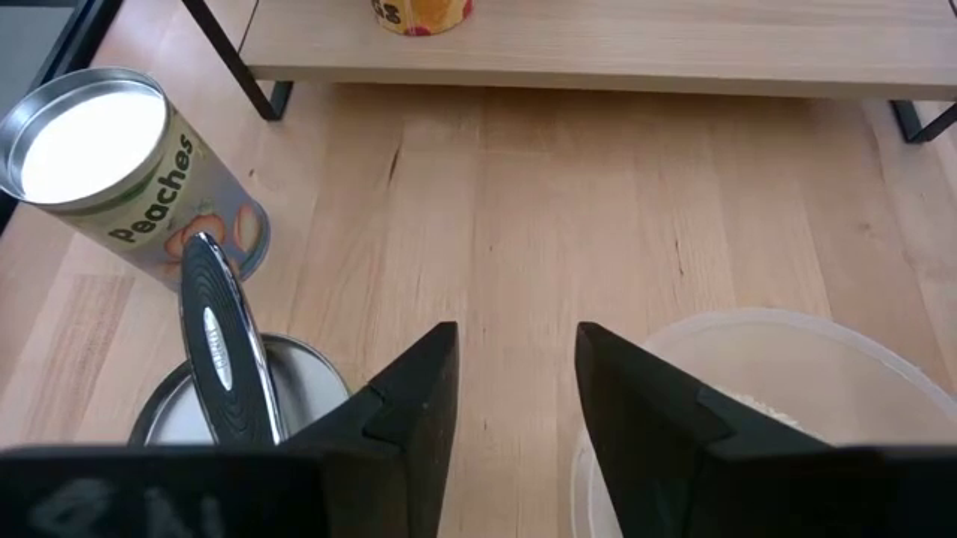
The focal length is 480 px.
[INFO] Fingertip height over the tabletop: 133 millimeters.
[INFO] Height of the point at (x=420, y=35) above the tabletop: 44 millimeters.
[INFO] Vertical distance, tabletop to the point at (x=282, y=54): 44 millimeters.
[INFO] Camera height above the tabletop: 241 millimeters.
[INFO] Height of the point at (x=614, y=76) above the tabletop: 42 millimeters.
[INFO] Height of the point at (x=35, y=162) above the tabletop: 92 millimeters.
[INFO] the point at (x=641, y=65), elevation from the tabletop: 43 millimeters.
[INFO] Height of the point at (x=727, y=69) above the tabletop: 43 millimeters.
